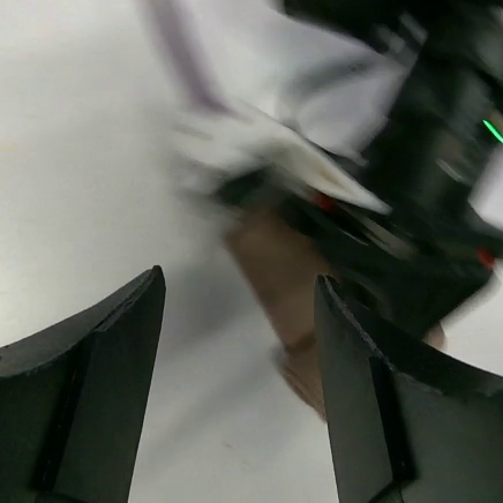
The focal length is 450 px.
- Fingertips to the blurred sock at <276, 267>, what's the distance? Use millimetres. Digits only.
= 117
